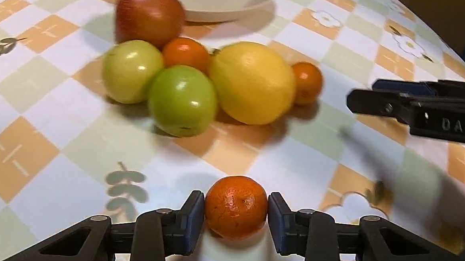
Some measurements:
**If your eyes travel down the frame, which of the red apple or the small mandarin @ <236, 206> is the final one they meet?**
The small mandarin

**If one person said the red apple is left of the small mandarin @ <236, 206> and another said the small mandarin @ <236, 206> is left of the red apple, which claim would be wrong, the second claim or the first claim?**
The second claim

**Viewed from the camera, which direction does the small mandarin @ <236, 206> move if it trades places with the red apple: left or right?**
Left

**Sliding a ruler held flat across the picture from its bottom edge upward, which of the red apple or the small mandarin @ <236, 206> does the ruler reach first?**
The small mandarin

